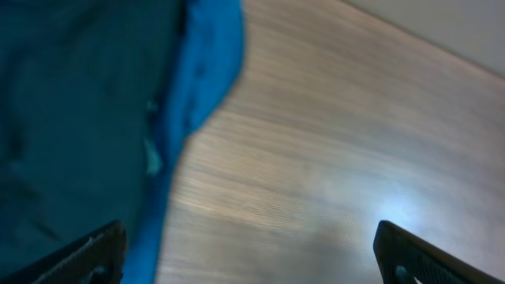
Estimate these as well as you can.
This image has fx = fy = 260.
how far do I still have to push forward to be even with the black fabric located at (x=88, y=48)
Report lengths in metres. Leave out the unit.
0.197
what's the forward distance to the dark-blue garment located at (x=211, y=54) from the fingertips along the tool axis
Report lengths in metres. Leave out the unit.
0.269
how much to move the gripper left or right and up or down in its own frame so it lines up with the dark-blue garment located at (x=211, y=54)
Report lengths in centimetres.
5.3 to the left / 3.0 up
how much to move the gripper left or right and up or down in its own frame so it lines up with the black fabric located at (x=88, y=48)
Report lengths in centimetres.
16.3 to the left / 4.5 up
